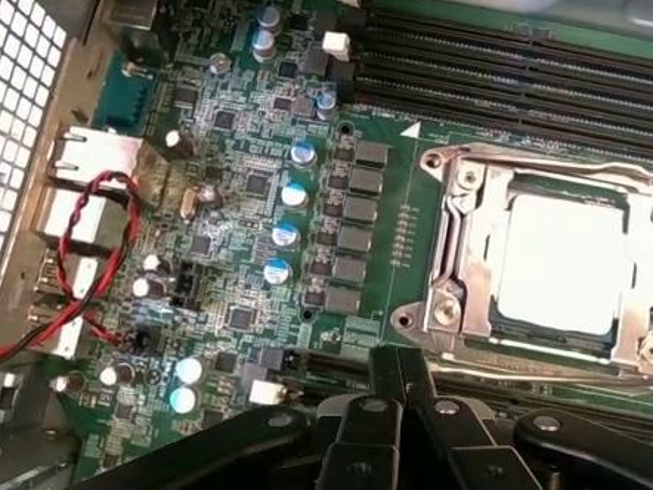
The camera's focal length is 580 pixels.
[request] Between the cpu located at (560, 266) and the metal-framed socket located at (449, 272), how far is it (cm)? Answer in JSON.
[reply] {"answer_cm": 3.7}
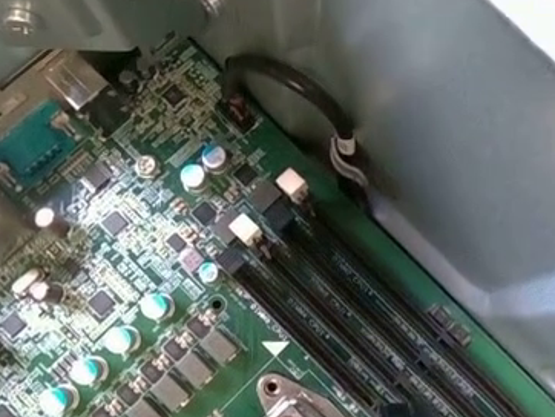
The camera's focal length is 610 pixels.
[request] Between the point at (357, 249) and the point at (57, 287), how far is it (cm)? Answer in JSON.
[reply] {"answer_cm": 9.7}
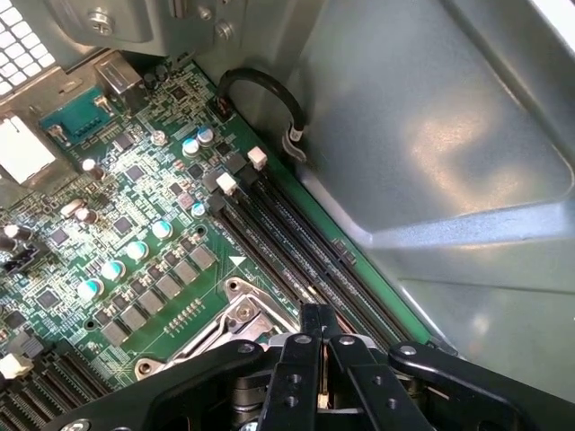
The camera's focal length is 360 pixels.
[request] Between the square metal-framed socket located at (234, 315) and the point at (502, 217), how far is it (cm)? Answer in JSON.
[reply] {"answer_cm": 12.4}
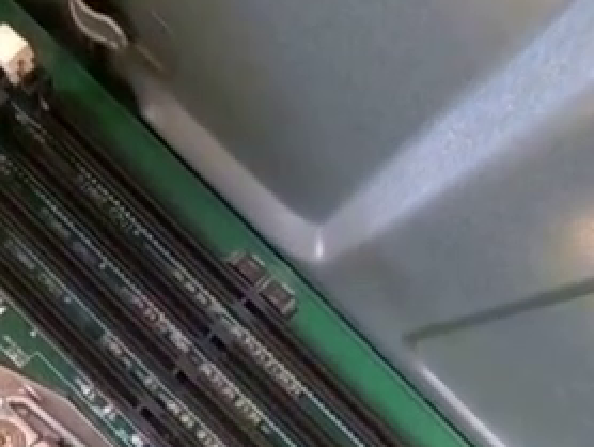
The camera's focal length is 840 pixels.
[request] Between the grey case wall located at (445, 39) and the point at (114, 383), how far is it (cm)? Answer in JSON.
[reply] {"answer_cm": 9.7}
